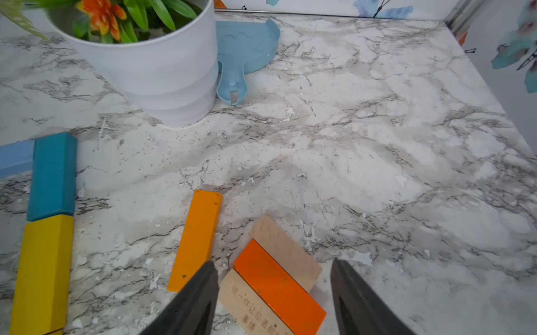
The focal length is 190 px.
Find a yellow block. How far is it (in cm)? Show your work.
Pixel: (202, 219)
Endpoints: (181, 238), (211, 246)
Size in pixels = sqrt((211 - 181)^2 + (246 - 238)^2) = 31 px
Real size: about 3.0 cm
Depth = focal length * real size / size in pixels = 190 * 3.0 / 31 = 18.4 cm
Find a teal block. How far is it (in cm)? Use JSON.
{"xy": [51, 201], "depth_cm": 18.4}
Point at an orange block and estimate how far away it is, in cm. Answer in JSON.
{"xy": [301, 313], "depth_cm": 16.8}
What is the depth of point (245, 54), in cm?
29.2
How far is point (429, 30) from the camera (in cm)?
37.3
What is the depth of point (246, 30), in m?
0.328
